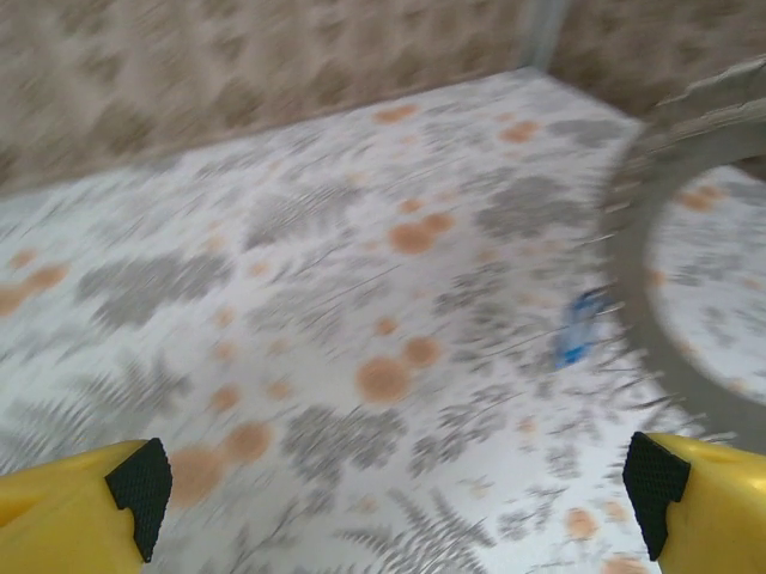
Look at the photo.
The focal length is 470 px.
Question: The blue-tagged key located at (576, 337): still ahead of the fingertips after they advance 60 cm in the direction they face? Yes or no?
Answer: no

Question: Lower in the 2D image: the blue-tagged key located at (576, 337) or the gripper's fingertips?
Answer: The gripper's fingertips are lower in the 2D image.

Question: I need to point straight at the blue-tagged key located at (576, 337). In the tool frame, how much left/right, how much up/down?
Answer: Go 15.9 cm right and 14.0 cm down.

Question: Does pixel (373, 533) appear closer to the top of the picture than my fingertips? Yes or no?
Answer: No.

